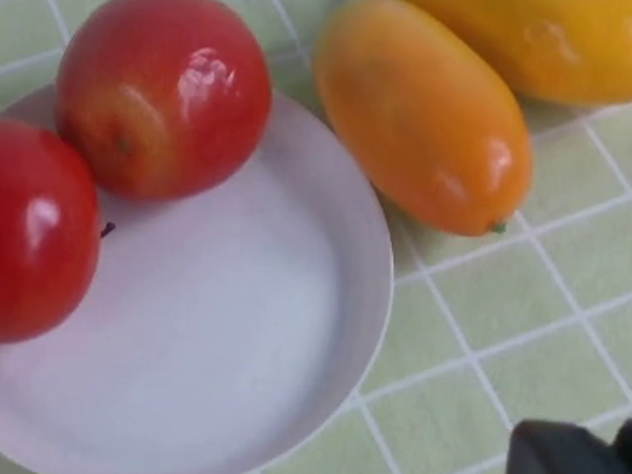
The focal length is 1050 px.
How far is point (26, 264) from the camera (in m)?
0.354
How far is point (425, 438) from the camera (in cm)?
39.7
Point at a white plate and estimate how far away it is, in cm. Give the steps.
Position in the image: (225, 328)
Endpoints: (3, 453), (378, 203)
Size in pixels = √((378 − 3)² + (453 − 203)²) = 451 px
Real size ≈ 17.5 cm
Depth = focal length × real size ÷ size in pixels = 1050 × 17.5 ÷ 451 = 40.7 cm
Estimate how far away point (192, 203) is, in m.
0.443
